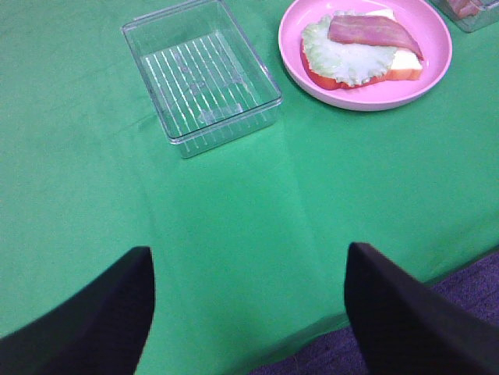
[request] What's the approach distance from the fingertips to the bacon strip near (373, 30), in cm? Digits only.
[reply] 40.7
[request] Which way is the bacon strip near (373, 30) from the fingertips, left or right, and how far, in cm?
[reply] 16.1 to the right
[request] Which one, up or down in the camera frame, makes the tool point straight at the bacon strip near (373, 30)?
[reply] up
